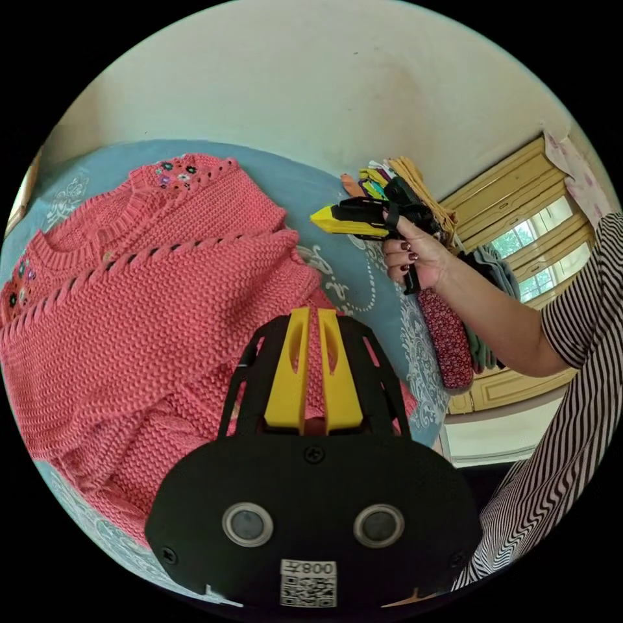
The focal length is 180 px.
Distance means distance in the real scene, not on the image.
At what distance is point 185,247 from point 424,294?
2.410 feet

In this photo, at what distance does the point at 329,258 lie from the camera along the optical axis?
447 mm

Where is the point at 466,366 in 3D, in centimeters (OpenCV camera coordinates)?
(56.7, 18.1, 51.5)

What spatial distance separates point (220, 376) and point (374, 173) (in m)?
0.829

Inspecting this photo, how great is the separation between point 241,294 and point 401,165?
76.0 centimetres

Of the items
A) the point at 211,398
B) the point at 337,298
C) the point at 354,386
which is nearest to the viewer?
the point at 354,386

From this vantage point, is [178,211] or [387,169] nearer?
[178,211]

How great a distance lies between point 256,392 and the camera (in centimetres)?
7.1

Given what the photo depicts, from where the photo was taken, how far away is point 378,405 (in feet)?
0.218

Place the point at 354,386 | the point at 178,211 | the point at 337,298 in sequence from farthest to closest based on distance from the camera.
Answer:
the point at 337,298 → the point at 178,211 → the point at 354,386

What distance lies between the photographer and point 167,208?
211mm

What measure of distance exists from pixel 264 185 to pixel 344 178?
0.428 m

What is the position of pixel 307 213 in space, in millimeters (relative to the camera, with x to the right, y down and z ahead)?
(-15, -290, 460)

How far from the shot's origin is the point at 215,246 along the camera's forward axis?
0.221 meters

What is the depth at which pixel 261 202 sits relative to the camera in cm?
31.6

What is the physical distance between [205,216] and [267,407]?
32.9 centimetres

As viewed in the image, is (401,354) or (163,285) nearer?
(163,285)

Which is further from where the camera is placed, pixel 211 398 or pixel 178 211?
pixel 178 211

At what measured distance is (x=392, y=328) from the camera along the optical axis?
50.0cm

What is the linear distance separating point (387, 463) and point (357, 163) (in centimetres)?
96.6

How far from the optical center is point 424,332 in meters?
0.619

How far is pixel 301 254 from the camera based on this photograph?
1.310 feet

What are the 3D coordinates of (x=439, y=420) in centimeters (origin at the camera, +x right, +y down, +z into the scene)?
(45.4, 36.9, 50.2)
